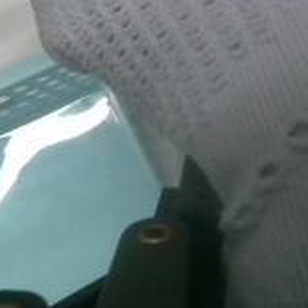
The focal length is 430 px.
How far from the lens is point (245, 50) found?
7.0 centimetres

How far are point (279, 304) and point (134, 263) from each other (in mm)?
25

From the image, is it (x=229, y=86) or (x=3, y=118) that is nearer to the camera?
(x=229, y=86)

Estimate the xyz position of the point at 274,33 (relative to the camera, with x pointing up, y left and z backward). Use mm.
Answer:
(20, -20, -69)

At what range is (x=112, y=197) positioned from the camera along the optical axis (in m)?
0.35

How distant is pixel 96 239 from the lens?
0.35 m

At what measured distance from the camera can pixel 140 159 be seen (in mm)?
341

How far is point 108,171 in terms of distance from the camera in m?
0.34

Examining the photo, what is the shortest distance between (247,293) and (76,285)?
0.30 metres

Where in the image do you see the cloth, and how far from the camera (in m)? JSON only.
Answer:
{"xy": [251, 50], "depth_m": 0.070}

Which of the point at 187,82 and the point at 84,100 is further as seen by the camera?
the point at 84,100

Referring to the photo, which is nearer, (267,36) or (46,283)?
(267,36)

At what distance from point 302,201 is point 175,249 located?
2.2 centimetres

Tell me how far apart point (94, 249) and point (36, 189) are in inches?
2.52

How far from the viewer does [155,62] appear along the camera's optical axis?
0.250ft

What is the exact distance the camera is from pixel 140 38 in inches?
3.02

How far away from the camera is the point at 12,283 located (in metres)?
0.36

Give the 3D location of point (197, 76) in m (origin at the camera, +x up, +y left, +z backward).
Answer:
(0.013, -0.008, -0.073)
